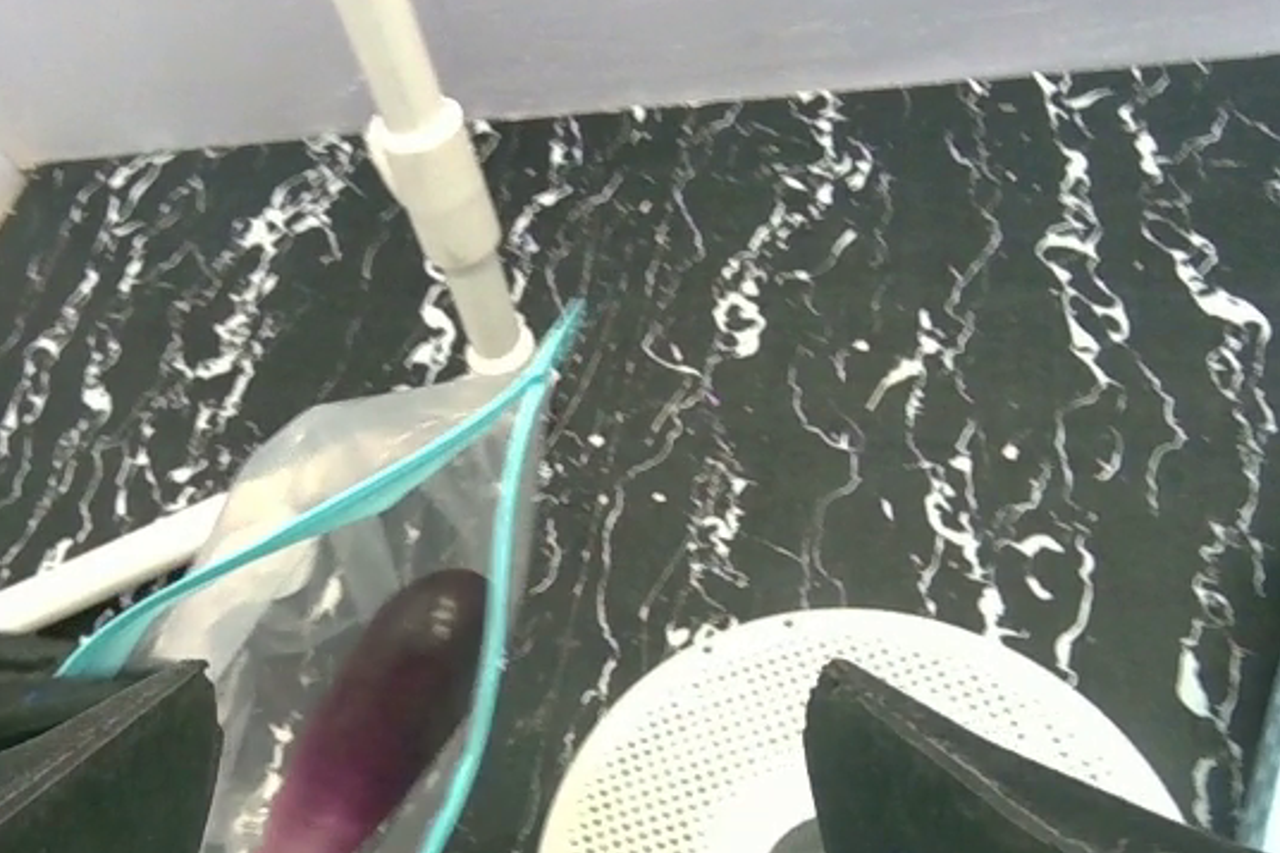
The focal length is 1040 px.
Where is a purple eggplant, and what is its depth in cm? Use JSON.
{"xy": [368, 737], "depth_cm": 16.7}
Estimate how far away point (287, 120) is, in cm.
71.5
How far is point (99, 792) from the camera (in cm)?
10.6
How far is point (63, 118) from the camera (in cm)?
75.9
